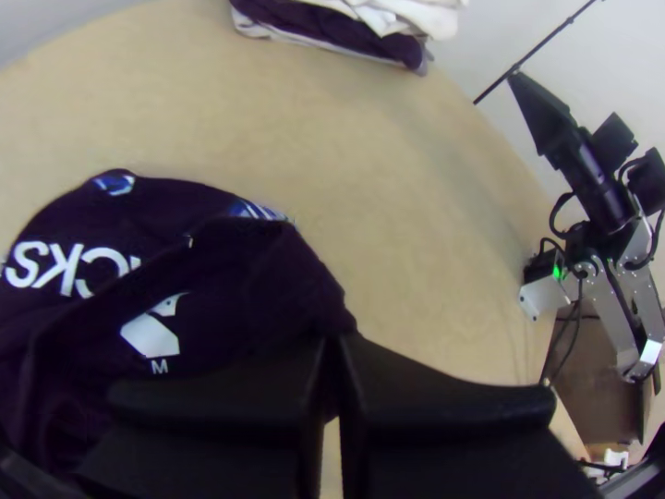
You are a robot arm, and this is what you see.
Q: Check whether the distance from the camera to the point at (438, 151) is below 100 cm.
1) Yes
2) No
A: 1
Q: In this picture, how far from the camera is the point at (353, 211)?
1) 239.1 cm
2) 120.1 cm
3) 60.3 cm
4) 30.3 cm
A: 4
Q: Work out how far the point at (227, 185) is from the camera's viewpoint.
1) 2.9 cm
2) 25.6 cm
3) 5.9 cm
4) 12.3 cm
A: 2
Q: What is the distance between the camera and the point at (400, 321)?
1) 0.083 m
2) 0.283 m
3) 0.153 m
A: 2
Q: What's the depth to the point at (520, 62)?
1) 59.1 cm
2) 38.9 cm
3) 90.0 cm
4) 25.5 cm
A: 3
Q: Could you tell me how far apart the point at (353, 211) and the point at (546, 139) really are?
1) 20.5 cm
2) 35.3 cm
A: 1
